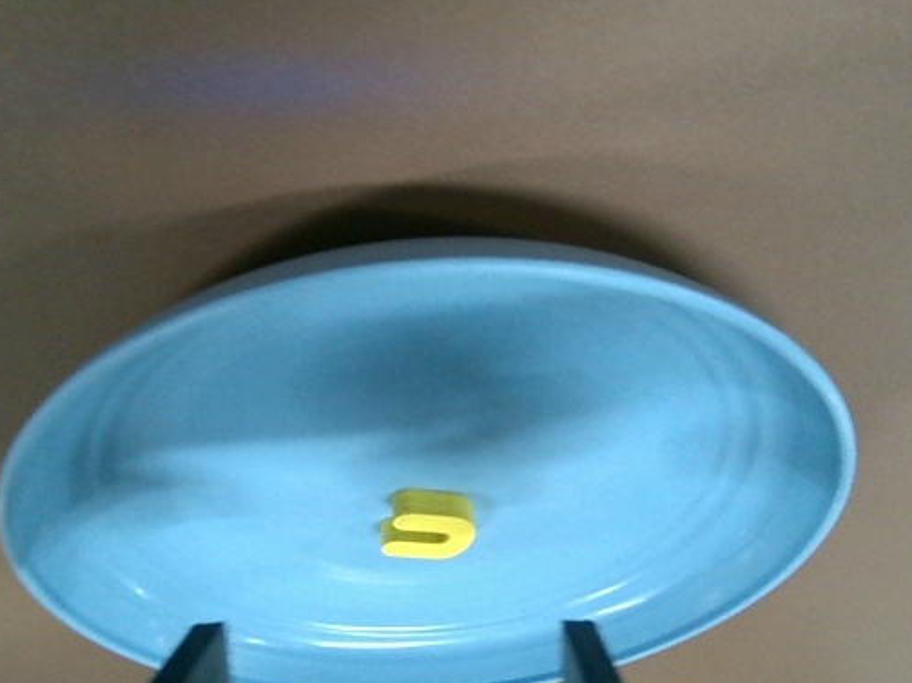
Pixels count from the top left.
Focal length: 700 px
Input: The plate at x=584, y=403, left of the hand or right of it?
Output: Pretty sure it's right.
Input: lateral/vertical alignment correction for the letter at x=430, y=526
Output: Shift 8 mm to the right and 20 mm up.
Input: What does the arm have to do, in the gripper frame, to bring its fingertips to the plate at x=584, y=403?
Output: Using the gripper's own axes, the move from the fingertips to the plate at x=584, y=403 is 44 mm to the right, 56 mm up and 7 mm forward.
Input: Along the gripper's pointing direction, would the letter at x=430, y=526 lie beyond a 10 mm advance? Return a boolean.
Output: True
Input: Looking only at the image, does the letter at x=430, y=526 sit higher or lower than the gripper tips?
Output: In the image, the letter at x=430, y=526 appears higher than the gripper tips.
